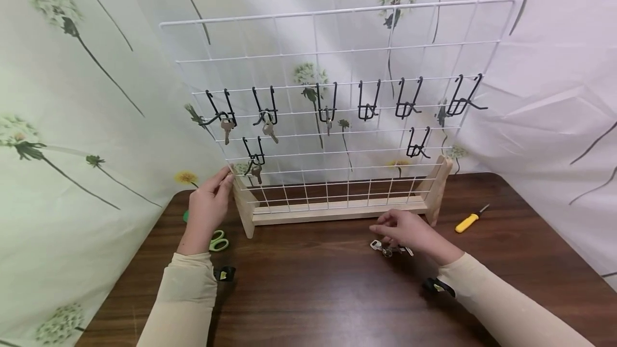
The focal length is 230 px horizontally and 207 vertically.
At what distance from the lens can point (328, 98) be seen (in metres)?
0.469

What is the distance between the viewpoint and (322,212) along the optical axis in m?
0.581

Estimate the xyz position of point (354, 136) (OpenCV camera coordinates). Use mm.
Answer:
(86, -100, 568)

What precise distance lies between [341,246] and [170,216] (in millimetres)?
487

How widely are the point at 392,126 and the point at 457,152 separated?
0.858 feet

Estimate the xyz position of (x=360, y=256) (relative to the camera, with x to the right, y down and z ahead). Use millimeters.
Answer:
(89, 203, 512)

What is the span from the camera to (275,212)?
0.586 meters

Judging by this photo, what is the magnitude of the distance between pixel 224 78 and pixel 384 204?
482 millimetres

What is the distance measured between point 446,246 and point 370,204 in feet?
0.715

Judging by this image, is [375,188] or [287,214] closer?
[287,214]

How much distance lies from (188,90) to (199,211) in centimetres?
28.5

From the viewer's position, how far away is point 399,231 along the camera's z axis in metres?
0.442

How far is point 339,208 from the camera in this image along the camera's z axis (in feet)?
1.908

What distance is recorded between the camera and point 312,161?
0.649 meters

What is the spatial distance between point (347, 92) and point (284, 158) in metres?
0.264

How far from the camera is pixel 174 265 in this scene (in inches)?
14.47

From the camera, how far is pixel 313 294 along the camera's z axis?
0.454 metres

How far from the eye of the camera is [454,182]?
27.39 inches

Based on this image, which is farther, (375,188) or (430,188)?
(375,188)

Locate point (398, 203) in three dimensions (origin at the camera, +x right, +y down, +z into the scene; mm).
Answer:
(200, 84, 588)
